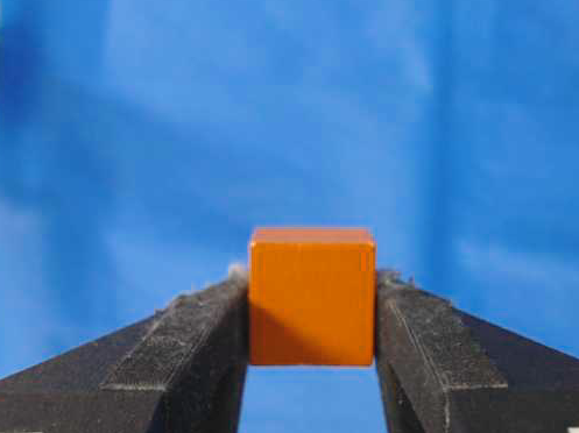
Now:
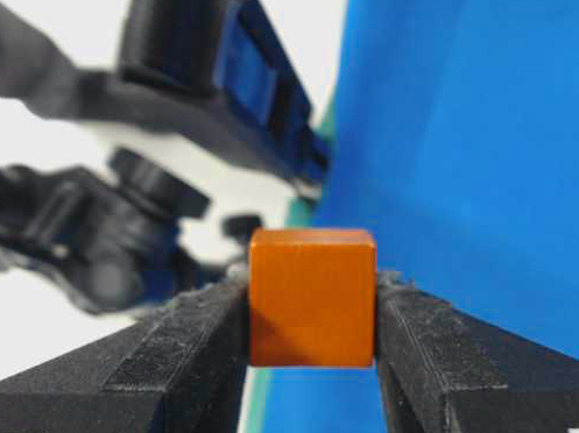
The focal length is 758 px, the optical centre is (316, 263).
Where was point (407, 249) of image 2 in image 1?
[109, 142]
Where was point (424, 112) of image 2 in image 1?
out of view
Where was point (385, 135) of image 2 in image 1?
[66, 24]
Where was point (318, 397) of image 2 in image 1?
[39, 307]
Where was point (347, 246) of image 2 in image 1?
moved
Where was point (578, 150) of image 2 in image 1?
[265, 17]
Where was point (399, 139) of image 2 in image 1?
[82, 26]
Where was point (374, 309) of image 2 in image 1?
moved
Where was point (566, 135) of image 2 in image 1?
[252, 3]
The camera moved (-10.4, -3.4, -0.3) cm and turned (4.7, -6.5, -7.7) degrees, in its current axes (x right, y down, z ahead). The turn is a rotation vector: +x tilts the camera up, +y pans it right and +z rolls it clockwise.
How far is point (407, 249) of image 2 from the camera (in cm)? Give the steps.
In image 1: (109, 142)
Lens distortion: small
Corrected for the turn = (109, 142) rotated by (-4.7, 6.5, 7.7) degrees = (214, 187)
Disparity in x = 214 - 407 = -193 px
Pixels from centre = 214 - 316 = -102 px
Depth = (focal length * move right - pixels from centre * move ahead) / disparity = (758 * (-10.4) - (-102) * (-0.3)) / (-193) = (-7883.2 - 30.6) / (-193) = -7913.8 / (-193) = 41.0 cm
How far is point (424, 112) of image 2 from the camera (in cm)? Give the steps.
In image 1: out of view, so can't triangulate
Depth by eye ~ 41.1 cm
